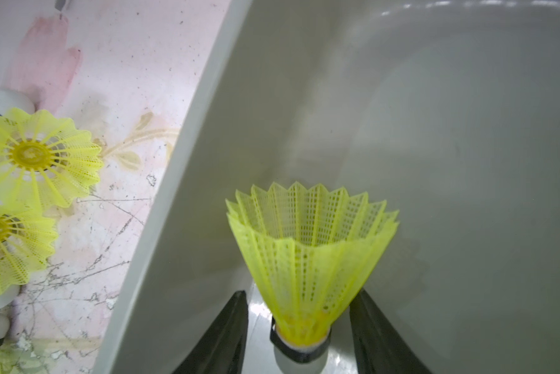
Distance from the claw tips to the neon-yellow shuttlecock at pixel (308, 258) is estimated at 3.9 centimeters.
